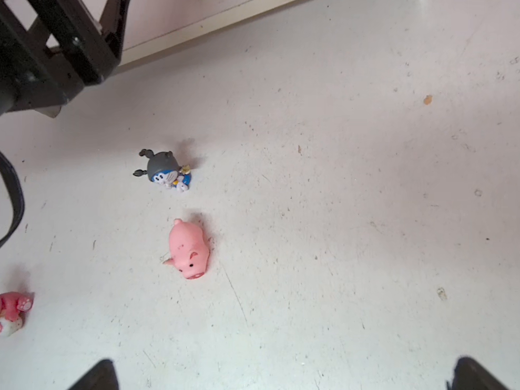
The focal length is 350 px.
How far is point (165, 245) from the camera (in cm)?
35.0
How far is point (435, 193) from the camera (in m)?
0.265
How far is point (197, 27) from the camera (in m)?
0.321
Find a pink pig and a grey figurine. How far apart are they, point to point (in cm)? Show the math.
Pink pig: pixel (189, 249), depth ≈ 30.8 cm
Grey figurine: pixel (171, 174), depth ≈ 33.2 cm
Offset across the image ≈ 6.5 cm
Depth offset = 33.2 - 30.8 = 2.4 cm
Straight-line distance = sqrt(offset across the image^2 + depth offset^2) = sqrt(6.5^2 + 2.4^2) = 6.9 cm
